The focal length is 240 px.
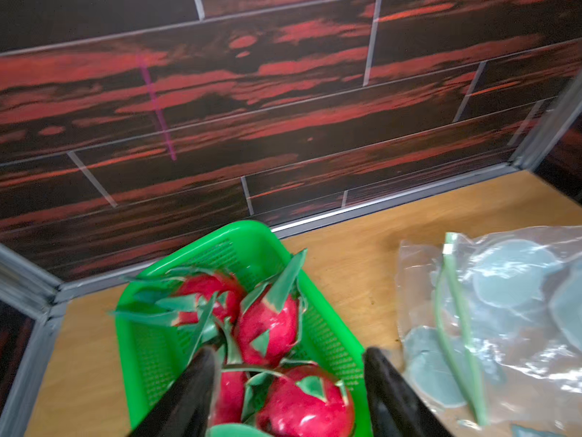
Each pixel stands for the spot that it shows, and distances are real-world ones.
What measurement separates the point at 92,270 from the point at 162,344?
26.1 centimetres

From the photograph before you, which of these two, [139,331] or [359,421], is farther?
[139,331]

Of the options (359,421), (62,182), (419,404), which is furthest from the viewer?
(62,182)

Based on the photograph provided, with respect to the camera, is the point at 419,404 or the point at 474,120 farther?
the point at 474,120

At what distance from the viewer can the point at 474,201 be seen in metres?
0.583

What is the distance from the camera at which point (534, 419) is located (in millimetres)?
323

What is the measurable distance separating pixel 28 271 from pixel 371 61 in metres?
0.696

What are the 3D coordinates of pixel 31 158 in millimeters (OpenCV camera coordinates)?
(-345, -74, 316)

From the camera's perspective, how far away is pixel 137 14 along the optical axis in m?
0.253

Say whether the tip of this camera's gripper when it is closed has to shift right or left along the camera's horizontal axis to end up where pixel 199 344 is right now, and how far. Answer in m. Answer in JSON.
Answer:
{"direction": "left", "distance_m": 0.126}

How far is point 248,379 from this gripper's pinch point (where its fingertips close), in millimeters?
251

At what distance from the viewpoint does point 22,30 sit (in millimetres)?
236

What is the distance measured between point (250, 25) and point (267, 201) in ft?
0.921

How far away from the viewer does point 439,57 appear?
0.395 meters

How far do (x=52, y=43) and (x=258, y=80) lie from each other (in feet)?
0.724

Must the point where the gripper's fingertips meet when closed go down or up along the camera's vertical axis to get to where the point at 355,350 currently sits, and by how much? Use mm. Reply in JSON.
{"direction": "down", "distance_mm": 102}

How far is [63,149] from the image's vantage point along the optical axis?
1.047 feet

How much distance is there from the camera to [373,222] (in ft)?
1.828

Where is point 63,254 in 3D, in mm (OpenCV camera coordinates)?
(-428, 64, 446)

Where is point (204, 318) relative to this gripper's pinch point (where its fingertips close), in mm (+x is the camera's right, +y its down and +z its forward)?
(-119, 80, 243)

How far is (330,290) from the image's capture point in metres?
0.458

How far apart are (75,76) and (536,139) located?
908 mm

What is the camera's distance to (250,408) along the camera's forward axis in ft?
0.942

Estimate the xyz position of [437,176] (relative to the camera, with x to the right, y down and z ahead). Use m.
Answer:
(0.363, -0.098, 0.620)

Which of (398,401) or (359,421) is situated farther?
(359,421)

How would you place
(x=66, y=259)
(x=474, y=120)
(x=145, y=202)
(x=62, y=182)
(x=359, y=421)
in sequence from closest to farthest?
1. (x=359, y=421)
2. (x=62, y=182)
3. (x=145, y=202)
4. (x=66, y=259)
5. (x=474, y=120)

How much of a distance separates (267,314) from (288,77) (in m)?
0.307
